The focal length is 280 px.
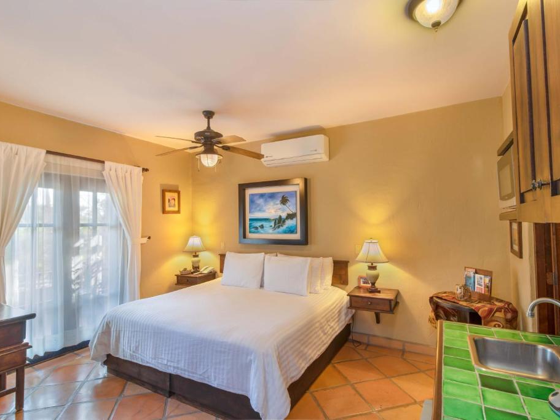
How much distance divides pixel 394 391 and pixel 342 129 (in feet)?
9.11

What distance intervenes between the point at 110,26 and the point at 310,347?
2.62m

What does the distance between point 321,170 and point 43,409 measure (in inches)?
136

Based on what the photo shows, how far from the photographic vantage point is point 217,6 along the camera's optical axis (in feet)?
4.98

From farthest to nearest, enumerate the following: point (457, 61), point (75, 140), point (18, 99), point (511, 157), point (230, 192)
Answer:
point (230, 192) > point (75, 140) > point (18, 99) > point (457, 61) > point (511, 157)

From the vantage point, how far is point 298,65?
2.10m

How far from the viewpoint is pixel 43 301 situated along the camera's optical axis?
2876 mm

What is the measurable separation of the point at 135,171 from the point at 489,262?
4.19 meters

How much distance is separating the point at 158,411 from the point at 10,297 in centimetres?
185

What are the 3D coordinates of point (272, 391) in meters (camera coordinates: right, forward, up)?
(-0.05, 1.82, -1.16)

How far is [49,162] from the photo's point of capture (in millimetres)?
2960

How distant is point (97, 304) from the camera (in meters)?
3.35

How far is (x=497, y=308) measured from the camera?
7.47 feet

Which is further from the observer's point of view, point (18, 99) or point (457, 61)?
point (18, 99)

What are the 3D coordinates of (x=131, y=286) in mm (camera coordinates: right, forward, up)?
(-1895, 3624, -975)

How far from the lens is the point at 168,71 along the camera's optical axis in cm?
218

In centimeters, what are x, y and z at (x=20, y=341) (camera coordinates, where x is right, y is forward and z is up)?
(-192, 210, -98)

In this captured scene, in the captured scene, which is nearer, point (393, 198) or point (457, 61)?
point (457, 61)

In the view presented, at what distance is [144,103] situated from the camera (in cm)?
277

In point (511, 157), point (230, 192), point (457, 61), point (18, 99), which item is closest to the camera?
point (511, 157)

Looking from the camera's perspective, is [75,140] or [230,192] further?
[230,192]

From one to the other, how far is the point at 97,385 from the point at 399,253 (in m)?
3.21

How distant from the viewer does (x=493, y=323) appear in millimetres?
2258
